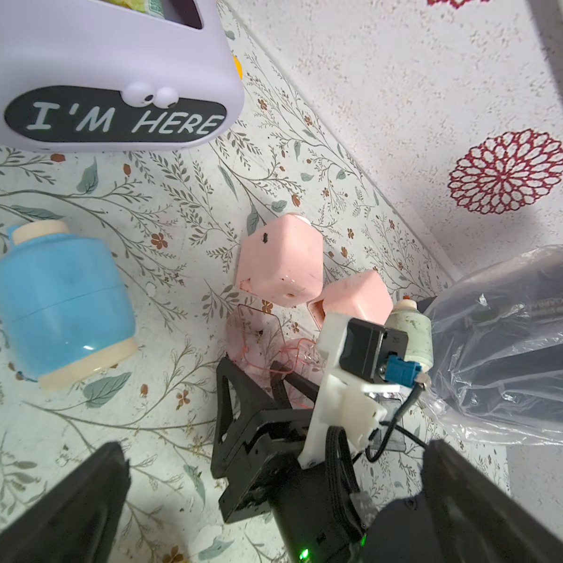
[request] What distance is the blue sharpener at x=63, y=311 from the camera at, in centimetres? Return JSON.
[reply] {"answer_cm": 14.6}
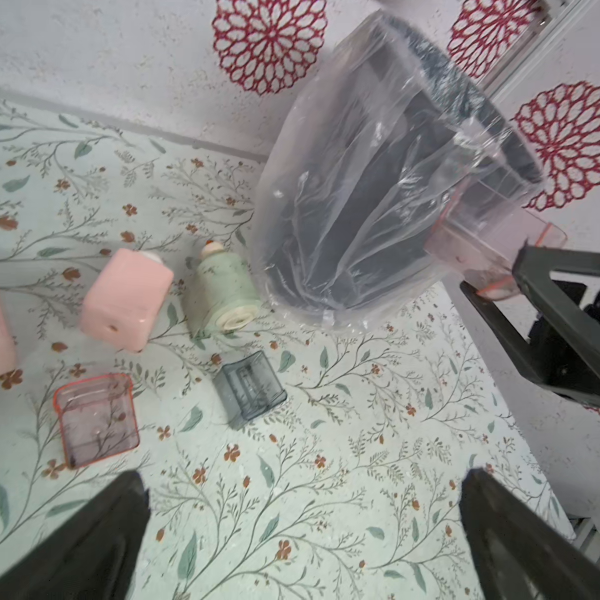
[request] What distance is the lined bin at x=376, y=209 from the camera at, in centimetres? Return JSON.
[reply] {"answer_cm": 30.4}
